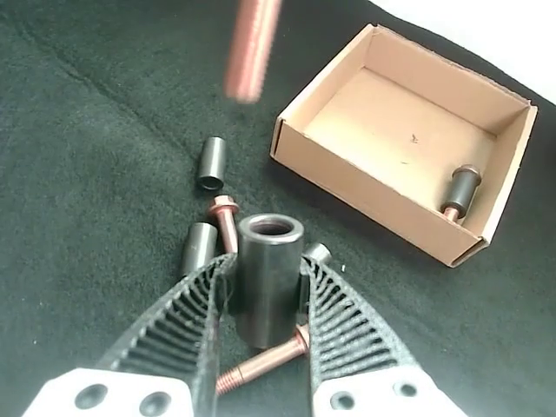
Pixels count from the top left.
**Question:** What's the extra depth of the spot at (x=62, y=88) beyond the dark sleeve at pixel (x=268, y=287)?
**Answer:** 0.182 metres

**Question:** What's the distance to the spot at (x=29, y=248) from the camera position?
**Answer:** 0.230 metres

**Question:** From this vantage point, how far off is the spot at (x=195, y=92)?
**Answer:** 0.314 metres

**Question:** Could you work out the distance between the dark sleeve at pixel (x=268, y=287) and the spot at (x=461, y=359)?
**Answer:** 0.187 metres

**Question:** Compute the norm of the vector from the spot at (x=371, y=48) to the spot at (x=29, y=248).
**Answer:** 0.300 metres

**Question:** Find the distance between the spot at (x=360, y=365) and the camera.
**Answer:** 0.084 metres

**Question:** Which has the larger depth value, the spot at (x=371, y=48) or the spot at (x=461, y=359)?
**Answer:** The spot at (x=371, y=48)

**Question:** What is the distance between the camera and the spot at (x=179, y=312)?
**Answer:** 0.098 metres

